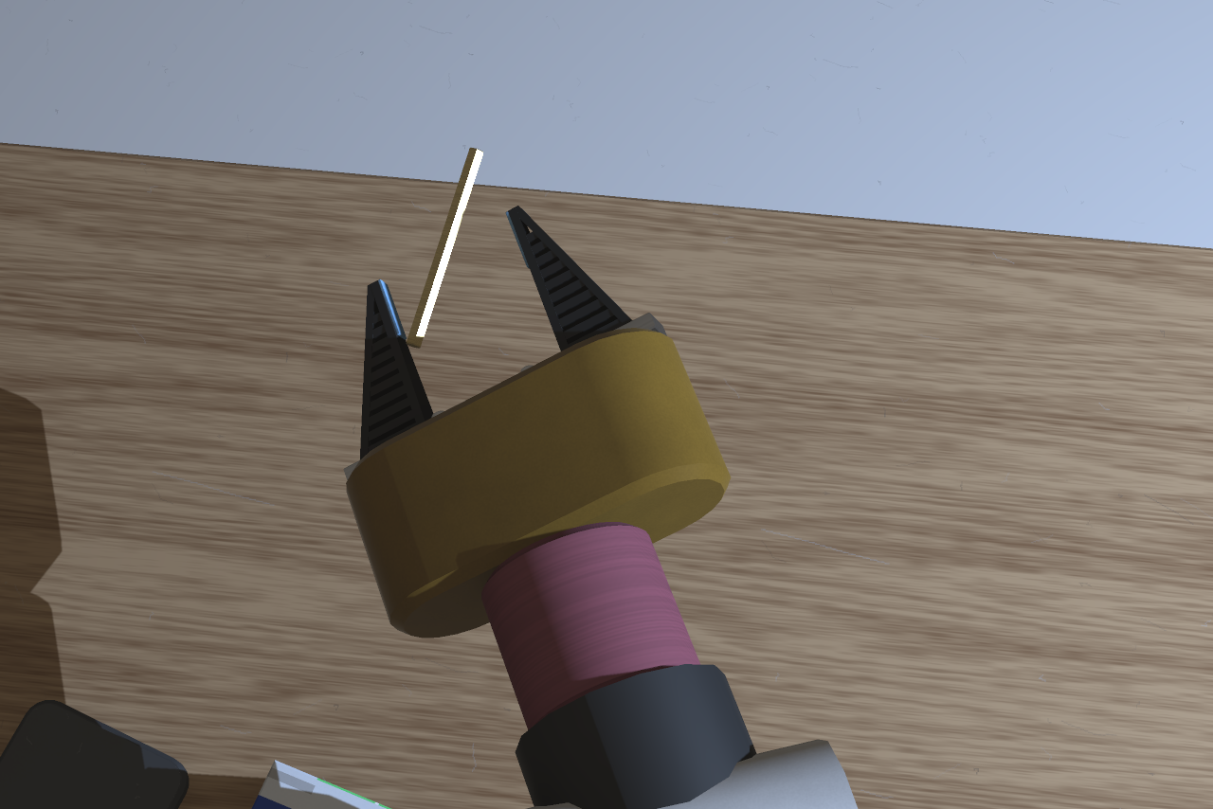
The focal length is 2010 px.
Along the camera's viewing axis, the spot at pixel [510, 653] is 633 millimetres out.
A string stretched from the spot at pixel [551, 334] to the spot at pixel [117, 764] would measure 247 millimetres.
Between the spot at pixel [372, 541] and the spot at pixel [41, 782], the greater distance from the camera belongs to the spot at pixel [41, 782].
The direct distance between the spot at pixel [565, 525] and the spot at pixel [510, 653] works out to 44 millimetres.
